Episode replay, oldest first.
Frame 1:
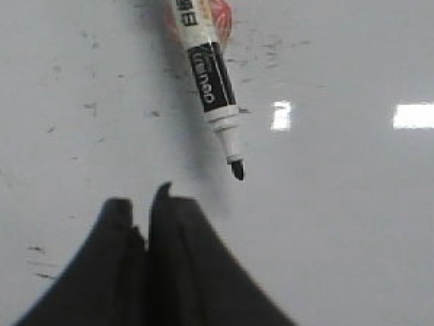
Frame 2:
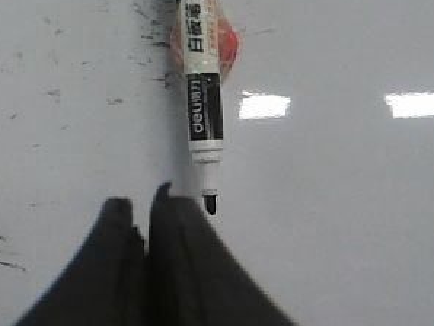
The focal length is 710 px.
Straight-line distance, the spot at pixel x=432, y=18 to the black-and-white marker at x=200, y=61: 11.1 cm.
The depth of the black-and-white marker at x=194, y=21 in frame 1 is 28.9 cm.
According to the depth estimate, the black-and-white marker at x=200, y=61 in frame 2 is 29.6 cm from the camera.
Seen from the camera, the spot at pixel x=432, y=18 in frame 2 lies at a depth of 32.7 cm.
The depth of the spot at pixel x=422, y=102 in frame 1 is 32.6 cm.
